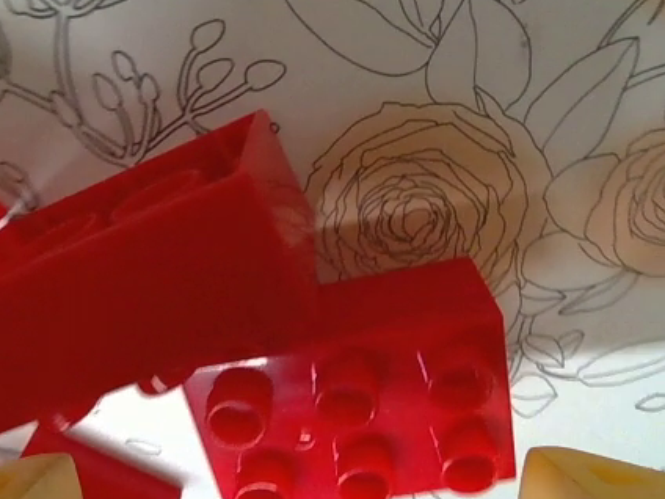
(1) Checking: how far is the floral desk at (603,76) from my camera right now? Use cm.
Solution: Around 9.2 cm.
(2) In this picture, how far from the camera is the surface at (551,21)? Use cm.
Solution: I'd estimate 8.9 cm.
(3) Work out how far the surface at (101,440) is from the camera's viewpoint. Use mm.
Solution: 117 mm.
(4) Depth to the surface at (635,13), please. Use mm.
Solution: The camera is 89 mm from the surface at (635,13).
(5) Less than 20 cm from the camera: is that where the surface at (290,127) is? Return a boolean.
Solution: True
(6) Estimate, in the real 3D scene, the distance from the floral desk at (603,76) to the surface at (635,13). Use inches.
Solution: Best guess: 0.4 in.
